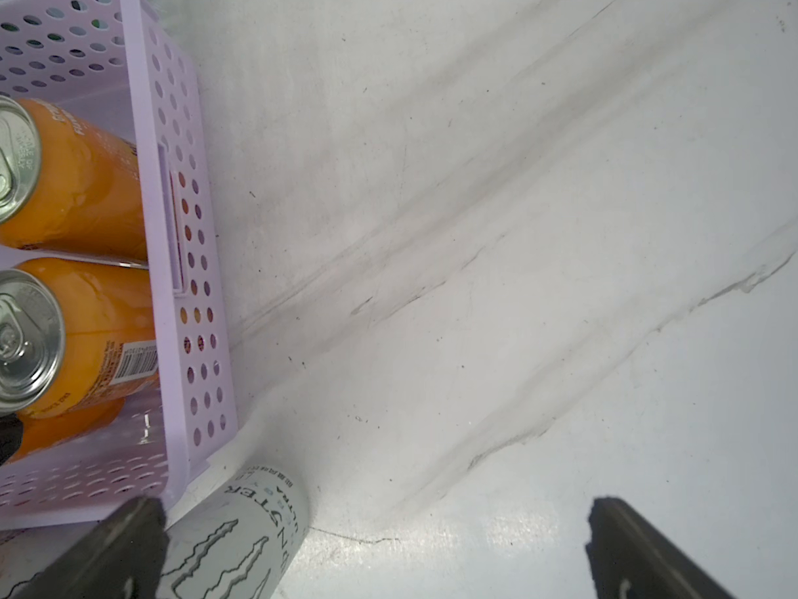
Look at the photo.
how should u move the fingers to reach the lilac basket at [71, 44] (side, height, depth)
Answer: 0.188 metres to the left, 0.083 metres up, 0.232 metres forward
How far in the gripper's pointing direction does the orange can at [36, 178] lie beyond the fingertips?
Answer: 0.118 metres
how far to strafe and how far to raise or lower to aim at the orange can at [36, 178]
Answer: 0.145 metres to the left, 0.037 metres up
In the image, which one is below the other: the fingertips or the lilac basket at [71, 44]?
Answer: the fingertips
